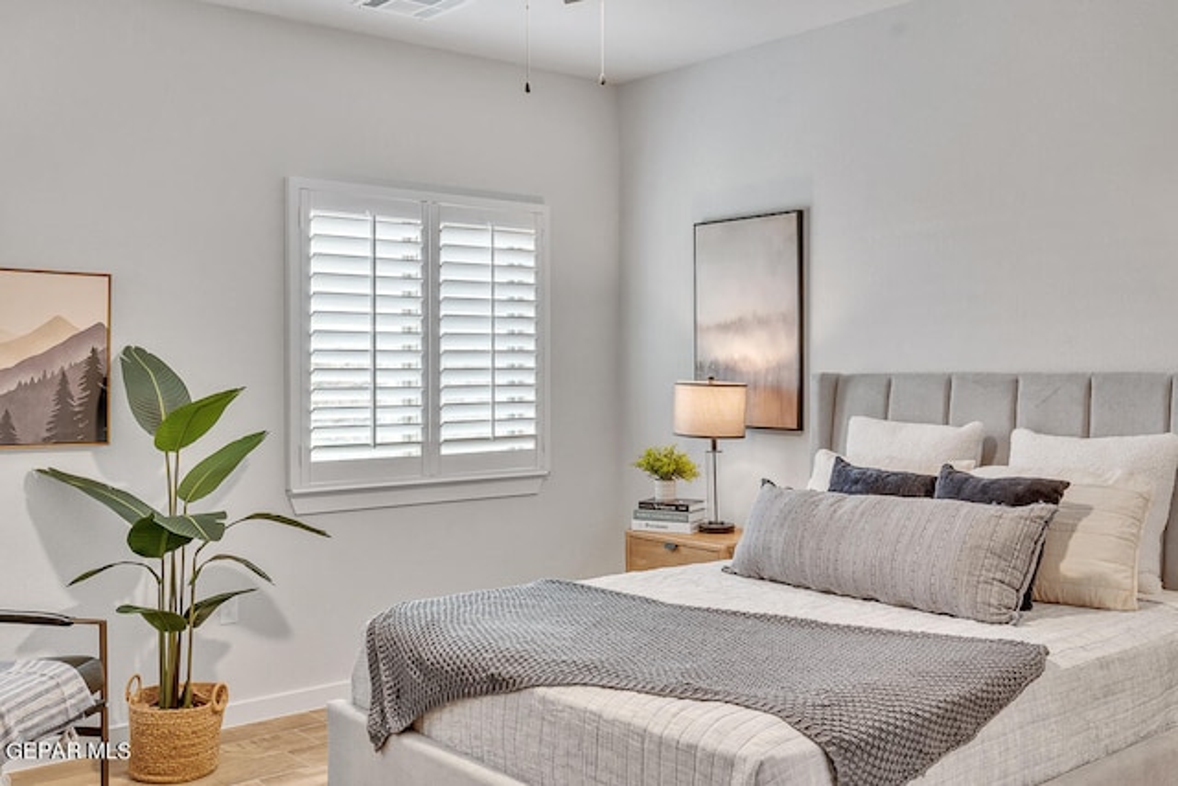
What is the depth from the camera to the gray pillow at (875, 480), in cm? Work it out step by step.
Edge pixels: (830, 473), (934, 493)
Actual span across the view ≈ 33.5 cm
Span in the image = √((934 - 830)² + (493 - 473)²) = 106 px
Focal length ≈ 1180 px
Distance = focal length · actual span / span in the image = 1180 · 33.5 / 106 = 372.9 cm
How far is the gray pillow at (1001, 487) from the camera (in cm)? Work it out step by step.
Edge pixels: (935, 481), (1064, 495)
Actual span across the view ≈ 37.2 cm
Span in the image = √((1064 - 935)² + (495 - 481)²) = 130 px
Distance = focal length · actual span / span in the image = 1180 · 37.2 / 130 = 337.7 cm
